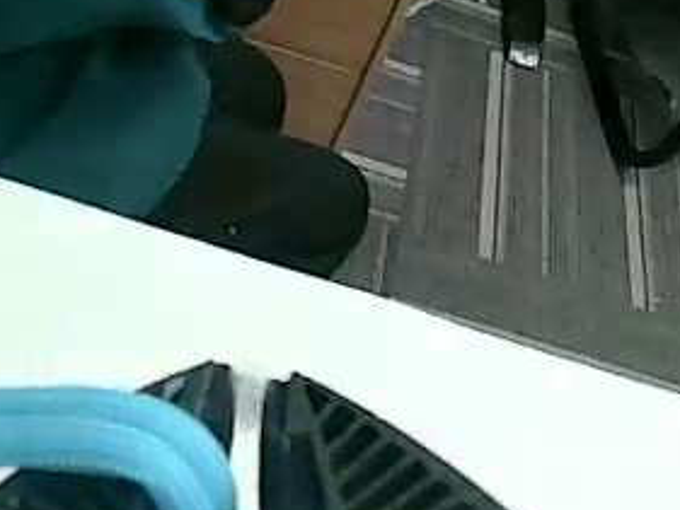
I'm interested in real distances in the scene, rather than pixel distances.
Between the spot at <581, 228> and the spot at <366, 30>, the distance is 0.50 m.
The spot at <647, 189> appears at a camera distance of 1.82 m.
The spot at <366, 30> lies at roughly 1.47 m from the camera.
A straight line from the spot at <630, 155> to the spot at <494, 177> would be 0.26 m long.
